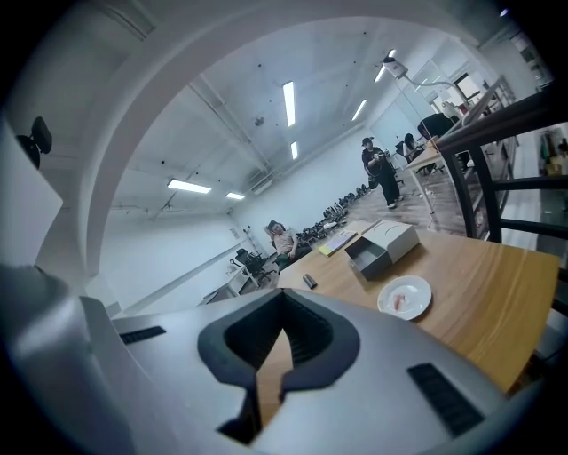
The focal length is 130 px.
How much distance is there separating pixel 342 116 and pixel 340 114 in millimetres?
145

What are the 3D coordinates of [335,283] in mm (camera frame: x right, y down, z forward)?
(230, 271, 556)

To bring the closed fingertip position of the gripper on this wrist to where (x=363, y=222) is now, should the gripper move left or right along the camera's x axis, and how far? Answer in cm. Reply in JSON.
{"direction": "right", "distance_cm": 60.7}

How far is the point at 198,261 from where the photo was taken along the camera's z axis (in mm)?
3230

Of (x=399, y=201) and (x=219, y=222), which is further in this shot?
(x=219, y=222)

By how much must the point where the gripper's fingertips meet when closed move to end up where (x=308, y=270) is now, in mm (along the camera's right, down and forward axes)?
(161, 257, 750)

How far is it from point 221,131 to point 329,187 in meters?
4.584

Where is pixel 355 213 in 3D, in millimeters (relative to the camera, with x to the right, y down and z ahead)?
(2146, -319, 3809)

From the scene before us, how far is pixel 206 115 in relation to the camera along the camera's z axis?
173.2 cm

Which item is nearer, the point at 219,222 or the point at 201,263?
the point at 201,263

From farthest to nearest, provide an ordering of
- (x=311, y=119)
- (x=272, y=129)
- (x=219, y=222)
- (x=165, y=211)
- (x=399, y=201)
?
(x=219, y=222), (x=311, y=119), (x=272, y=129), (x=165, y=211), (x=399, y=201)

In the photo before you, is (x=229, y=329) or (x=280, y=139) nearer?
(x=229, y=329)

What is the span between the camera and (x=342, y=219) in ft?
13.534

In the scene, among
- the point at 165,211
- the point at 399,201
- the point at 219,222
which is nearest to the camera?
the point at 399,201

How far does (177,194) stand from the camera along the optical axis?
2905 mm

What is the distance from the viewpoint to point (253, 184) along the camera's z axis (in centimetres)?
543.9

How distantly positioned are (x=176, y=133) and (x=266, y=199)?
4.434 metres

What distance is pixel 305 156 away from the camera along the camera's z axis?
5235 mm

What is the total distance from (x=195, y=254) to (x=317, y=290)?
150.60 inches

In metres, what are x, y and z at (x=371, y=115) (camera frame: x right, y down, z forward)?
(3.617, -4.579, 4.094)

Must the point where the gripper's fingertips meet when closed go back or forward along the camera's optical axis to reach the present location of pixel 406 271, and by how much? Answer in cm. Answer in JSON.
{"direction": "forward", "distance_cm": 23.8}

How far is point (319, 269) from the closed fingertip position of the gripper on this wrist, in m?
0.734

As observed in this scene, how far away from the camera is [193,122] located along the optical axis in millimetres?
1744

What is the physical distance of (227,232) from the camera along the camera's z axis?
17.590 ft

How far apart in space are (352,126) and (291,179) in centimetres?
368.4

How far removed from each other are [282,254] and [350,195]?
457.4cm

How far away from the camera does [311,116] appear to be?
157.67 inches
